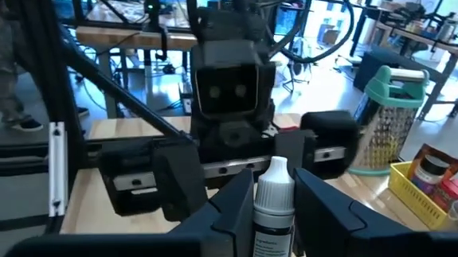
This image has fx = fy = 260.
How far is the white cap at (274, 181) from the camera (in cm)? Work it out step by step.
Actual size ≈ 2.7 cm
Endpoints: (273, 227), (275, 156)
Size in the image = sqrt((275 - 273)^2 + (227 - 156)^2) = 71 px
Depth = focal length * actual size / size in the image = 260 * 2.7 / 71 = 9.9 cm
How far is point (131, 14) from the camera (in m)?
1.439
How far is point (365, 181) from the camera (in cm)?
59.6
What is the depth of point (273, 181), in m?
0.097
